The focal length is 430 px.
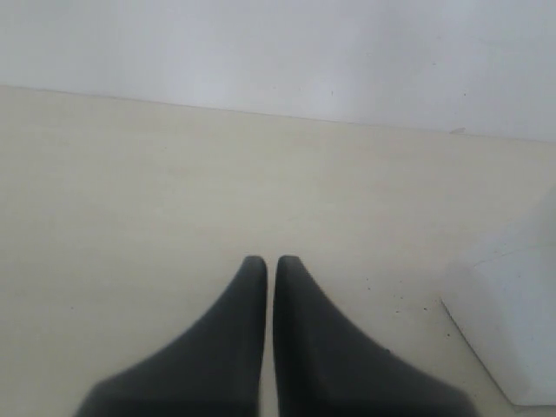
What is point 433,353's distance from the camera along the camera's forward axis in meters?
0.345

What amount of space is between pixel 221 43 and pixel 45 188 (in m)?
0.293

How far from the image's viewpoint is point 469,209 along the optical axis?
51.7 centimetres

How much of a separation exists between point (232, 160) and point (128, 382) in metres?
0.493

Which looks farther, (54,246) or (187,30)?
(187,30)

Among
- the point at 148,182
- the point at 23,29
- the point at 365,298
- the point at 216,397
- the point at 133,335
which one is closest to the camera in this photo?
the point at 216,397

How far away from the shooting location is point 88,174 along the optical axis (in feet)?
1.596

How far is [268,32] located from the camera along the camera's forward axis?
58.0 centimetres

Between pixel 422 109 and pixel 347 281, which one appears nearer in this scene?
pixel 347 281

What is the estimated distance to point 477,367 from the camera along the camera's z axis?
1.110 ft

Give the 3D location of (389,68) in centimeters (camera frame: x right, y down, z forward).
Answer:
(16.2, -17.3, 61.2)

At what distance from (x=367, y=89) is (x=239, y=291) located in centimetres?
57.9

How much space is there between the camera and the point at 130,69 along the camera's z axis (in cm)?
61.0

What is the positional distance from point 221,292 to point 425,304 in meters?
0.182

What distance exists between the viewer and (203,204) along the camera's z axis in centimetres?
46.4

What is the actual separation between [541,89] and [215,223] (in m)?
0.527

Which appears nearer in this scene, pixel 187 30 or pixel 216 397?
pixel 216 397

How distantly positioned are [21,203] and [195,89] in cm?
28.8

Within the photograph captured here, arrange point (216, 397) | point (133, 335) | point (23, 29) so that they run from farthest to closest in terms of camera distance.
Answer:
point (23, 29)
point (133, 335)
point (216, 397)

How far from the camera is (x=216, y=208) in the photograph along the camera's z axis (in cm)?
46.1

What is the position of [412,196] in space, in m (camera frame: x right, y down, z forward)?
(0.167, 0.009, 0.526)

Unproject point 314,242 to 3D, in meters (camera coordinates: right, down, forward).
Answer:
(0.039, 0.055, 0.435)

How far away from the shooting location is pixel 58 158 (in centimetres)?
50.5
